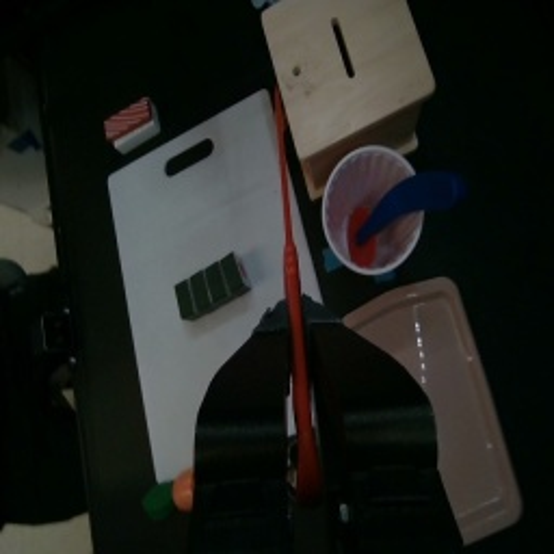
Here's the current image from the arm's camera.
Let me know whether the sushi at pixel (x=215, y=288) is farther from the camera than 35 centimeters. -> Yep.
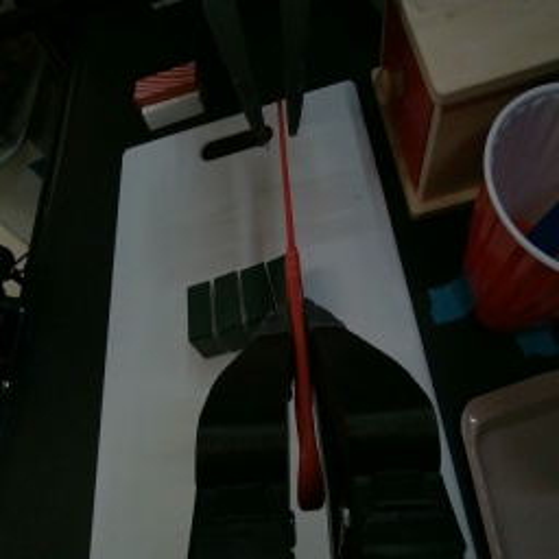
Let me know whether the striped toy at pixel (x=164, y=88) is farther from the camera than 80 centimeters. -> Nope.
